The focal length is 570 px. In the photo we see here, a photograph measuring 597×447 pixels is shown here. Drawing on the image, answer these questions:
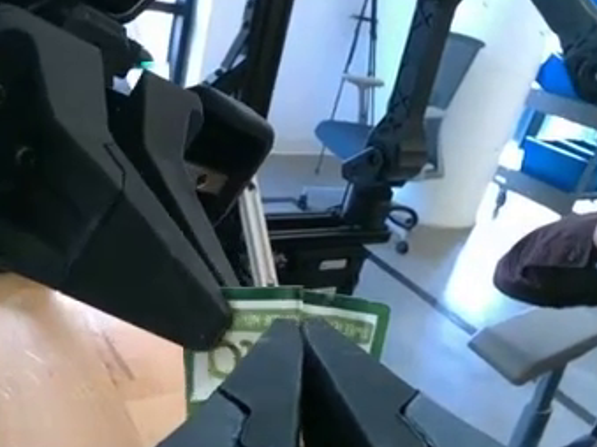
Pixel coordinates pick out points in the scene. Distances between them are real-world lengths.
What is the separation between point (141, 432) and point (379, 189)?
46.3cm

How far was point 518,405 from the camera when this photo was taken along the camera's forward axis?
1.670m

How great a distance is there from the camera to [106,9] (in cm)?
17.0

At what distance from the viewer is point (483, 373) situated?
1771 millimetres

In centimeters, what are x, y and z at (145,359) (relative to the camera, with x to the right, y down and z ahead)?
(-13.4, 11.9, 47.9)

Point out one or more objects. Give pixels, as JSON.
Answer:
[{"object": "green-and-white packet", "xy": [257, 322]}]

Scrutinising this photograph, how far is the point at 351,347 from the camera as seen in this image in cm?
8.9

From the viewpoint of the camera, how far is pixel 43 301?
51.5 cm

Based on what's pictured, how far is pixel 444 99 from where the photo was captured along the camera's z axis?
2334 millimetres

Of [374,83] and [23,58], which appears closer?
[23,58]

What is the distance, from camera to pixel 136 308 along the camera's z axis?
0.418ft

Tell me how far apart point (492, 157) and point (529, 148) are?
1.161 feet

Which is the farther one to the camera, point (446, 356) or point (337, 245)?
point (446, 356)

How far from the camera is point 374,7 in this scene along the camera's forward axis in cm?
279.4

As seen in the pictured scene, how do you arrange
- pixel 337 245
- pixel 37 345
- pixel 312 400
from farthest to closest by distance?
pixel 337 245, pixel 37 345, pixel 312 400

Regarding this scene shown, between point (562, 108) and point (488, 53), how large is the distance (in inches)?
22.26

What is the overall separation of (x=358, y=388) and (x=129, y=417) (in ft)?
1.268

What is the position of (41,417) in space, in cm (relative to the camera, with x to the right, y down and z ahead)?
(-18.7, 14.1, 38.8)
